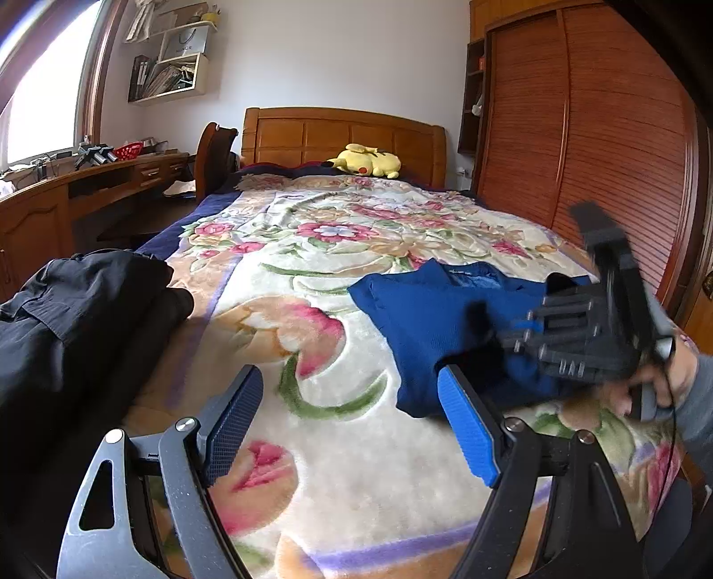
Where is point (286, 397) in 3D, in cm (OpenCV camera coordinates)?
(-5.6, 8.6, 22.9)

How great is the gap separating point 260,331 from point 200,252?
313 millimetres

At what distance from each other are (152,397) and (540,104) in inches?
69.91

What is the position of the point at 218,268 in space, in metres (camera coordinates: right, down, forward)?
(-0.230, -0.056, 0.444)

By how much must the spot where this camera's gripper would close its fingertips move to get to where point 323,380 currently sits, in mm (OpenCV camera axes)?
(-24, 42, 125)

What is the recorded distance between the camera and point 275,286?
406mm

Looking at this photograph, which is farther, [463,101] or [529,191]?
[463,101]

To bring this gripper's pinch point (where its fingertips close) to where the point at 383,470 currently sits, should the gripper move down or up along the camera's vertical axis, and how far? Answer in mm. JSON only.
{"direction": "down", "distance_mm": 88}

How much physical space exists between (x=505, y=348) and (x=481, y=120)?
1814mm

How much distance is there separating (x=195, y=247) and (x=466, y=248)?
2.179ft

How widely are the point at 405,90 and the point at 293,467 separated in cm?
220.4

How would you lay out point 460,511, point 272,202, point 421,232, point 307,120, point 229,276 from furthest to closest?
point 307,120 > point 272,202 > point 421,232 > point 229,276 > point 460,511

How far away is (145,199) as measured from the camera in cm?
115.0

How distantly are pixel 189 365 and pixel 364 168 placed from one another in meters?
1.55

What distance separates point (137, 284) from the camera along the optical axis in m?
0.20

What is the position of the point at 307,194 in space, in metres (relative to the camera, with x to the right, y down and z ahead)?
(-0.187, -0.463, 1.143)

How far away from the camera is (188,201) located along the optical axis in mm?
1114

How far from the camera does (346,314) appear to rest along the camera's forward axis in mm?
356

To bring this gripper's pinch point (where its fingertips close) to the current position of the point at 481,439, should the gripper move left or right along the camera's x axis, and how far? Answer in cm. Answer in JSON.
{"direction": "right", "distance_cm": 4.0}

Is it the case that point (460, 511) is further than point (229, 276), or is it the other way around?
point (229, 276)

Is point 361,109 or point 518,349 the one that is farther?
point 361,109

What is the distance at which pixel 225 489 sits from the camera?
0.452 ft

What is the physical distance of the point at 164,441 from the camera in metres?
0.06

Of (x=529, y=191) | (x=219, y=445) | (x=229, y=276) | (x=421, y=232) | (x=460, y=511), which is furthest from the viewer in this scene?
(x=529, y=191)

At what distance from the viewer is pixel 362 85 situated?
1.50 metres

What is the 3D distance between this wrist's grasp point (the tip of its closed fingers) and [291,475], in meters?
0.10

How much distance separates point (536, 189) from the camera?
3.597 feet
